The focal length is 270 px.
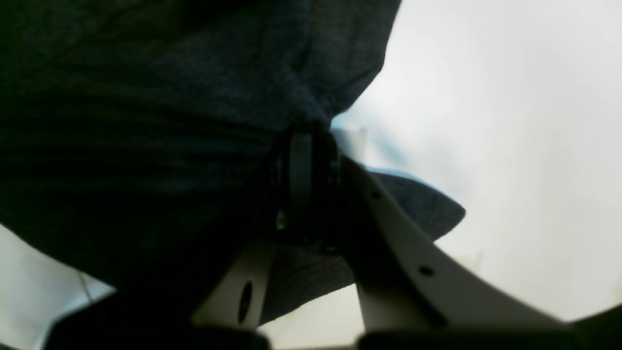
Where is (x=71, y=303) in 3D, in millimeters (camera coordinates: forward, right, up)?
(143, -131, -70)

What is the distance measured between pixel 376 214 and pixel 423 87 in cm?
7.5

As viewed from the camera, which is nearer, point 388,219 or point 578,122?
point 388,219

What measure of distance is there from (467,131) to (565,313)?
0.15 m

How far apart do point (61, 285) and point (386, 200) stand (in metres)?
0.17

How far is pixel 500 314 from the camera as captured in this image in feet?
0.15

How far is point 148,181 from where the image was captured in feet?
0.40

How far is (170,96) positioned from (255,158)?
4.4cm

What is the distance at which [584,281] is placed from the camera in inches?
6.47

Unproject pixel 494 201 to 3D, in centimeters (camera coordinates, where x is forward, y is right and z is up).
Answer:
(14.1, 9.7, -1.4)

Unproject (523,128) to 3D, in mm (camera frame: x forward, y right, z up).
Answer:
(128, 102, 23)

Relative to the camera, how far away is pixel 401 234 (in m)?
0.07

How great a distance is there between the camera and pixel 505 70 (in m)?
0.12

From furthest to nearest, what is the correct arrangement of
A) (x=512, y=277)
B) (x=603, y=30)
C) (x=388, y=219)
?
(x=512, y=277) > (x=603, y=30) > (x=388, y=219)

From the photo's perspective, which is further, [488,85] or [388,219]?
[488,85]

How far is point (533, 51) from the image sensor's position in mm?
117

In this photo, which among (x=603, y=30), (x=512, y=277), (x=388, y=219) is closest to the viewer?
(x=388, y=219)

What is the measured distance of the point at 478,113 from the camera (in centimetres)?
12.4

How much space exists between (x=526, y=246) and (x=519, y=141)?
0.215ft

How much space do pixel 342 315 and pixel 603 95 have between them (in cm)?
17.5

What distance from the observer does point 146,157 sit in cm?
12.1

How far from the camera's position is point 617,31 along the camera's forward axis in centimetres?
11.6

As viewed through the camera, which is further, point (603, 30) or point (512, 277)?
point (512, 277)
